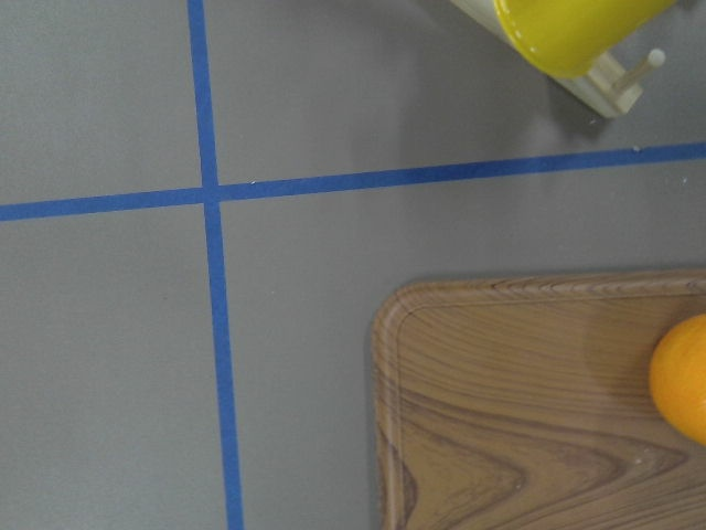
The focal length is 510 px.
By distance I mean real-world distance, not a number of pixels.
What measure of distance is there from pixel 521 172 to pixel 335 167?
0.378 feet

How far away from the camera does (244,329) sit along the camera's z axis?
0.32 m

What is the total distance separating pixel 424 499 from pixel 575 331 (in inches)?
5.23

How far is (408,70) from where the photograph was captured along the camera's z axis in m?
0.32

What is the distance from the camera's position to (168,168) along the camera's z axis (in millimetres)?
320

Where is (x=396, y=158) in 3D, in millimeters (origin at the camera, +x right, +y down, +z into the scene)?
(27, -68, 319)

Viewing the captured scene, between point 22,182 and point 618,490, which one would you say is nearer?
point 618,490

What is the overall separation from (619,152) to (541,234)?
0.07 metres

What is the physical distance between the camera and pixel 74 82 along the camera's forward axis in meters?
0.32

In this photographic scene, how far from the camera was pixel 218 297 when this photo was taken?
31.8 cm

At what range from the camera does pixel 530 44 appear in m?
0.25

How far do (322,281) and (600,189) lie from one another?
18.2 cm

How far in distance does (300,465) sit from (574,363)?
0.17 m

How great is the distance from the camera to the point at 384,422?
30.4 centimetres

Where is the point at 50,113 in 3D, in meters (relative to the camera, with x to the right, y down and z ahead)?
(-0.190, -0.097, 0.321)

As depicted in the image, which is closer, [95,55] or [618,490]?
[618,490]

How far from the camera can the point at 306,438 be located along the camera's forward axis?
0.32 meters

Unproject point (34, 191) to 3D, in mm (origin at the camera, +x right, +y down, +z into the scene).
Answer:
(-199, -47, 320)

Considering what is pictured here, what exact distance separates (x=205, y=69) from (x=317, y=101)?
2.86 inches

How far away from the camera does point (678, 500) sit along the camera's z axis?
0.30 m
